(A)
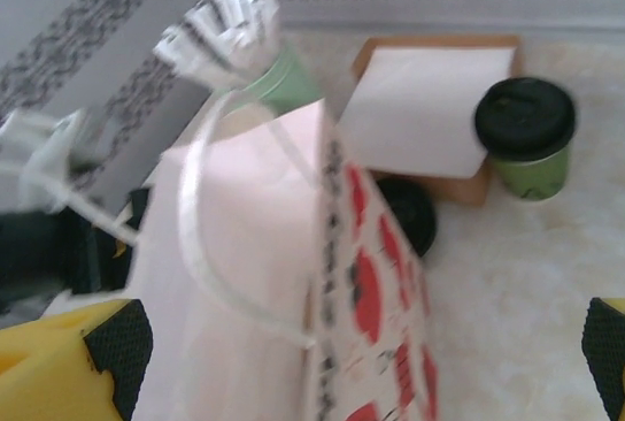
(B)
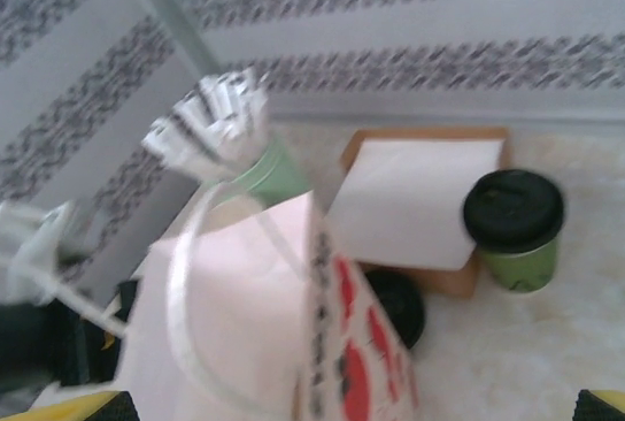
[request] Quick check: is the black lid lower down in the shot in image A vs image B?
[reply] No.
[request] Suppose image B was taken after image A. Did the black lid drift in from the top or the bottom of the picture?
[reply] The top.
